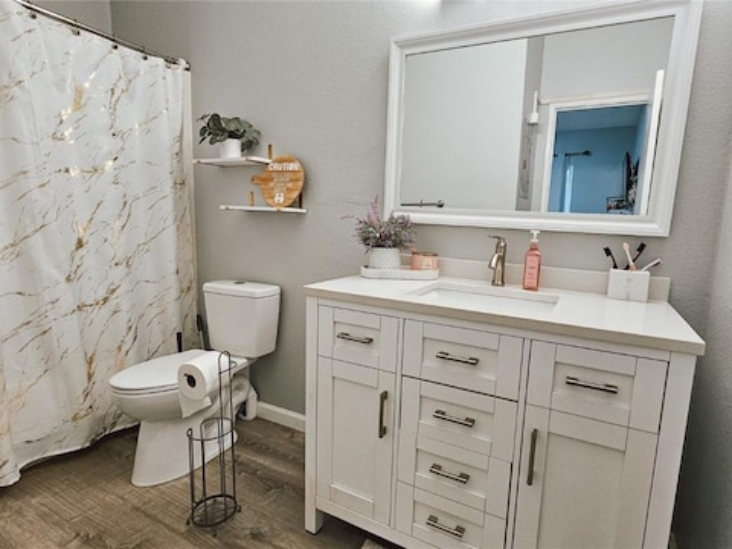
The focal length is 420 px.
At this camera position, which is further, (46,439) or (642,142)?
(46,439)

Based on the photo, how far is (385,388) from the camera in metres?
1.32

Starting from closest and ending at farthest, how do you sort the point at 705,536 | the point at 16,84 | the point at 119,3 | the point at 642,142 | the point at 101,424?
1. the point at 705,536
2. the point at 642,142
3. the point at 16,84
4. the point at 101,424
5. the point at 119,3

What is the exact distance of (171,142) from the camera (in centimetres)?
232

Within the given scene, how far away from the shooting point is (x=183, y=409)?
176cm

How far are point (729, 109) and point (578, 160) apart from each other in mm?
440

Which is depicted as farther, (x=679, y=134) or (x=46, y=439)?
(x=46, y=439)

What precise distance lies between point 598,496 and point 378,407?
0.64 metres

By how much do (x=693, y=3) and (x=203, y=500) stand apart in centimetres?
237

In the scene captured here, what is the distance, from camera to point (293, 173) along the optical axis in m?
2.06

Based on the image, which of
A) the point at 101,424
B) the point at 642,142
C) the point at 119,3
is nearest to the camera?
the point at 642,142

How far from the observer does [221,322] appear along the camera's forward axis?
2.18m

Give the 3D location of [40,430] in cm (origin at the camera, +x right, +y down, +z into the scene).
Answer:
(-137, 66, 194)

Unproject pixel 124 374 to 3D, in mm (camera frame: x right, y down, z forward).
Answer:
(-1002, 419, 1878)

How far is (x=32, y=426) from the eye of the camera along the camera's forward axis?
1.92 meters

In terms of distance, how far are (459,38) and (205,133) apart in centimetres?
131

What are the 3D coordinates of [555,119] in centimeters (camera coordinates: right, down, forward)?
(69, -56, 148)

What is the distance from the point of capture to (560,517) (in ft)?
3.51

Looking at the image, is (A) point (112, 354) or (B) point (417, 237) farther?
(A) point (112, 354)

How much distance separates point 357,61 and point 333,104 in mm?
212

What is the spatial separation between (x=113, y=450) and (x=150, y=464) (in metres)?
0.39

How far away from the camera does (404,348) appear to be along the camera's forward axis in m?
1.26

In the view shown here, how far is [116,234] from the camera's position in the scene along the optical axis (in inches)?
84.1
